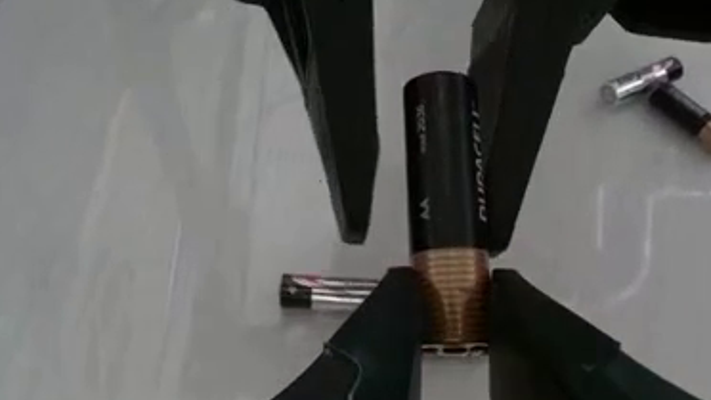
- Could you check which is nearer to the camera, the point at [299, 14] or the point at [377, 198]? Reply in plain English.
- The point at [299, 14] is closest.
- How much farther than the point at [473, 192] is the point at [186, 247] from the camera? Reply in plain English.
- Around 6.6 inches deeper.
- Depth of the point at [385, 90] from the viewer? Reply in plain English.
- Approximately 12.7 inches.
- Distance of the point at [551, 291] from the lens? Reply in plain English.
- Looks like 10.4 inches.
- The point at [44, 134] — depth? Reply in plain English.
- It's roughly 11.9 inches from the lens.
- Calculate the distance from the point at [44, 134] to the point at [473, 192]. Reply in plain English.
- About 10.3 inches apart.
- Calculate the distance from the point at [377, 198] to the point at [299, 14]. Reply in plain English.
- 6.9 inches
